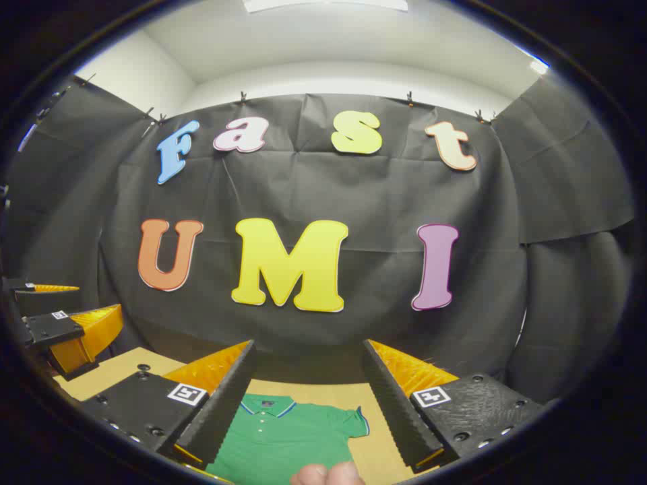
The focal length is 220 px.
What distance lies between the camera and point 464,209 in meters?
0.679

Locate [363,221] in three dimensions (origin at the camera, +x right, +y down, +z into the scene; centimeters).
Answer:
(12.5, -7.4, 68.1)

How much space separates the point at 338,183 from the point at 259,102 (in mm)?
600

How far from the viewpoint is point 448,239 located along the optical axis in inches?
26.28

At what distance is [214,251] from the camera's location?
66.9 cm

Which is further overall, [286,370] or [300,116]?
[300,116]

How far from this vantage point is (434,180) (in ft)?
2.314

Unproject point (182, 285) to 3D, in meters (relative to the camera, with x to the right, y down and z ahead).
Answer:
(-0.482, 0.157, 0.639)

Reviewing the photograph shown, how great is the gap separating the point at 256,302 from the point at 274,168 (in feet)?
1.675

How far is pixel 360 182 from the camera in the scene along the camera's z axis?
0.708 metres

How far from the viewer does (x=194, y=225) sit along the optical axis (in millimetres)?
678

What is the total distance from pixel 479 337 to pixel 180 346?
1.118 meters

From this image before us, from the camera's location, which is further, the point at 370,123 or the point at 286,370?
the point at 370,123

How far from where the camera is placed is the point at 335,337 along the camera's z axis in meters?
0.616

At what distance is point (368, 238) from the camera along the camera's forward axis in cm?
67.2

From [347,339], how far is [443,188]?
2.189 feet

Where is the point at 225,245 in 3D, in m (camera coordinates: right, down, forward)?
(-0.318, 0.005, 0.674)

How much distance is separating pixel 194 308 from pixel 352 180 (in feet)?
2.359

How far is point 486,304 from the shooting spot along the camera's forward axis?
0.627 meters

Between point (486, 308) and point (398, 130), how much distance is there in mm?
843
